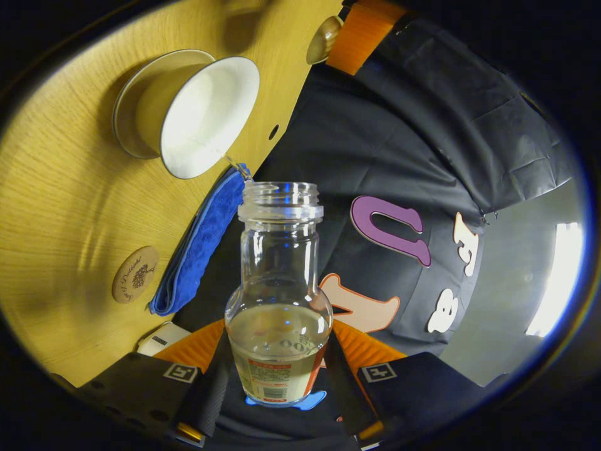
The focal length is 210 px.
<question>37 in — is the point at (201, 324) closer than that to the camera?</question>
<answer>yes</answer>
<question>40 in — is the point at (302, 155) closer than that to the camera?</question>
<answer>yes</answer>
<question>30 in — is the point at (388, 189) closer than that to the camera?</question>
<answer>yes</answer>
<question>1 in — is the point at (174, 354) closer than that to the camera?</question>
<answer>no</answer>
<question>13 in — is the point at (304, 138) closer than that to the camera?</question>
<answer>no</answer>
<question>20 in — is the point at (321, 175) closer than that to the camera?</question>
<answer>no</answer>
